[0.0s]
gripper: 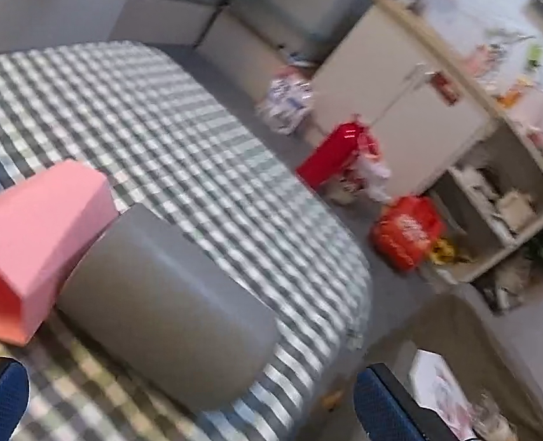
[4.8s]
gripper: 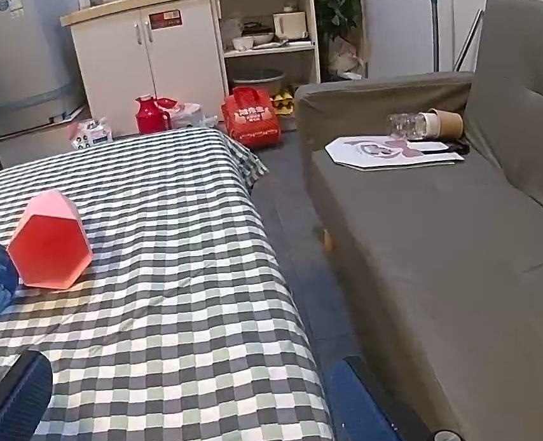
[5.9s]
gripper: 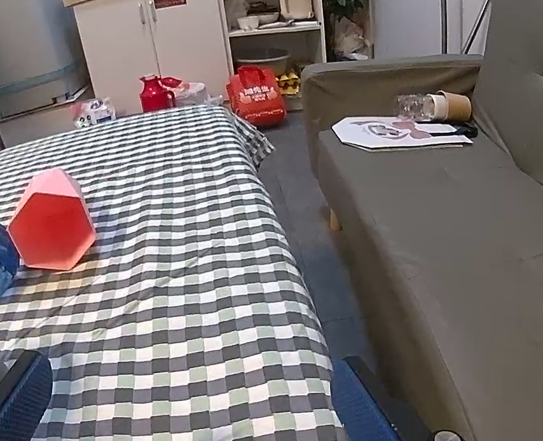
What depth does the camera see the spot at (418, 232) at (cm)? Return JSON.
{"result_cm": 62.1}
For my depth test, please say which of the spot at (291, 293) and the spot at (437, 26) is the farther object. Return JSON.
{"result": "spot at (437, 26)"}
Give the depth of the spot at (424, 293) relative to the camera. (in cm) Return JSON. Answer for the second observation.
{"result_cm": 54.8}
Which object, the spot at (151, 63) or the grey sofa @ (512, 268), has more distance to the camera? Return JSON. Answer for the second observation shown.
{"result": "spot at (151, 63)"}
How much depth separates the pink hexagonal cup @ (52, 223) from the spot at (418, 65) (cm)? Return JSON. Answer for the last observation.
{"result_cm": 72.1}
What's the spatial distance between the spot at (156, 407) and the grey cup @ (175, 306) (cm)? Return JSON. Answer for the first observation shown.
{"result_cm": 6.9}
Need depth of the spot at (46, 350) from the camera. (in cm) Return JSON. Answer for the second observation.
{"result_cm": 22.2}
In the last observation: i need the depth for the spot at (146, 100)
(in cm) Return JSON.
{"result_cm": 151.3}
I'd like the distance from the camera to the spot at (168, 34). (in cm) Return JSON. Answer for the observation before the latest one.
{"result_cm": 168.0}
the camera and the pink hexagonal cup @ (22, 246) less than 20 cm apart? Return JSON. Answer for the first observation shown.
{"result": true}
